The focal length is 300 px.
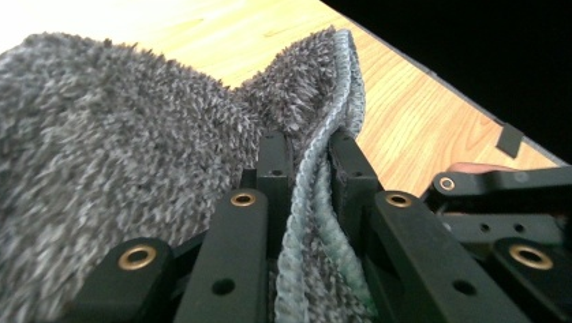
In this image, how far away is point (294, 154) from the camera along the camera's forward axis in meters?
0.106

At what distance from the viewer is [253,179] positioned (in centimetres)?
9.4

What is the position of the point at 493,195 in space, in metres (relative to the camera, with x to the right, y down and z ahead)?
(0.074, 0.012, 0.104)

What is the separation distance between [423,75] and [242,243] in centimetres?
33.6

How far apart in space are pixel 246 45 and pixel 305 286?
0.266 metres

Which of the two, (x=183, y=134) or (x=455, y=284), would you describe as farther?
(x=183, y=134)

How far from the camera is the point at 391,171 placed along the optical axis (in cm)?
24.6

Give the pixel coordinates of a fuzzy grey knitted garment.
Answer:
(111, 141)

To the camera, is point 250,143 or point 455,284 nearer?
point 455,284

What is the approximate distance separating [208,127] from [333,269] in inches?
3.80

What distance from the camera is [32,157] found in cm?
10.5

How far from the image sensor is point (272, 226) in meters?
0.087

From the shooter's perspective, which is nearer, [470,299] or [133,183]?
[470,299]

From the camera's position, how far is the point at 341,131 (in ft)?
0.378

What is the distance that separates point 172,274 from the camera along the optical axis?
63 millimetres

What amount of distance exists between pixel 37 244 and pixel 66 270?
0.042 feet

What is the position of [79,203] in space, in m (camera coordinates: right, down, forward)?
(-0.071, 0.015, 0.101)

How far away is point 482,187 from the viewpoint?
0.106 meters
